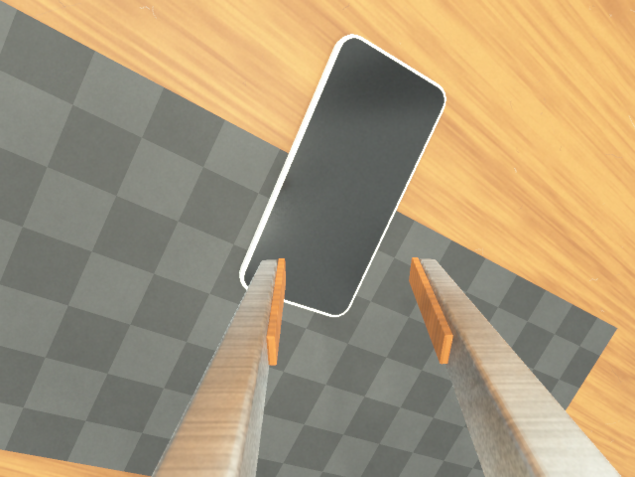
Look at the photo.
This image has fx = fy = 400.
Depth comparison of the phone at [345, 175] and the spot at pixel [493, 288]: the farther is the spot at pixel [493, 288].
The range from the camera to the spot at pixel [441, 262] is 27.5 cm.
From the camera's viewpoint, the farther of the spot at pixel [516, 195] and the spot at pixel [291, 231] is the spot at pixel [516, 195].
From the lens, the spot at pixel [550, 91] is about 26.6 cm away.
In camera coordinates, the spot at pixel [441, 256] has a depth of 27.4 cm.
